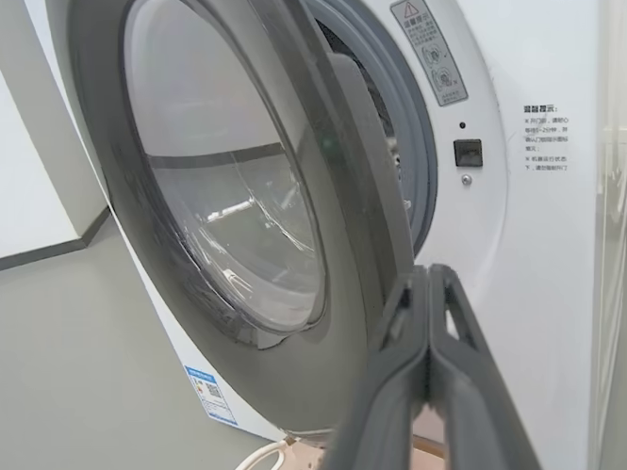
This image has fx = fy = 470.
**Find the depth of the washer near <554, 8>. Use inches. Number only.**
10.3

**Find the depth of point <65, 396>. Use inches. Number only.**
42.3

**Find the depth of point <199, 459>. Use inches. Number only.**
31.4

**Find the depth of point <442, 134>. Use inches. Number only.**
14.4

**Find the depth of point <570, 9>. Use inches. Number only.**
10.2

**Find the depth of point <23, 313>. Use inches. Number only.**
61.9

